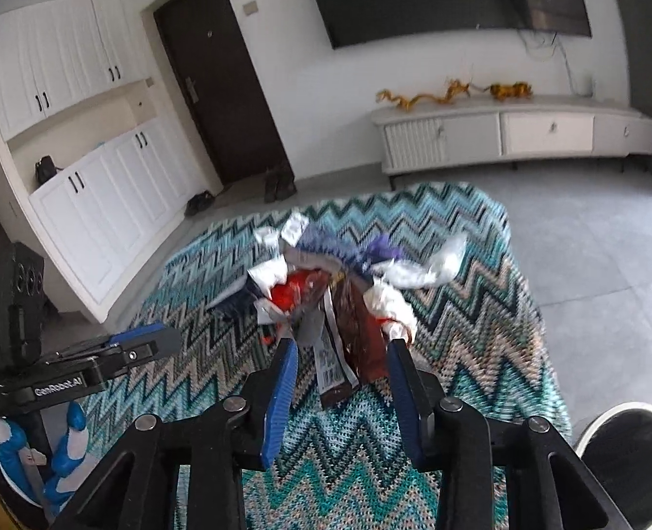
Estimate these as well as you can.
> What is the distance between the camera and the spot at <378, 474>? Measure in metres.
Approximately 0.185 m.
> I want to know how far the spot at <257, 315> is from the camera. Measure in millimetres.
347 mm, roughly.
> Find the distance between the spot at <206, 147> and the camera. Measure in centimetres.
The depth is 252.4 cm.
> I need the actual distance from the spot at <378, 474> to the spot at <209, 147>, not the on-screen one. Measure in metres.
Roughly 2.895 m in a straight line.
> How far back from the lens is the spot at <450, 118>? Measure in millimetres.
Around 1221 mm.
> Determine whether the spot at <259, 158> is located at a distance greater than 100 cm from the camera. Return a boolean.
True
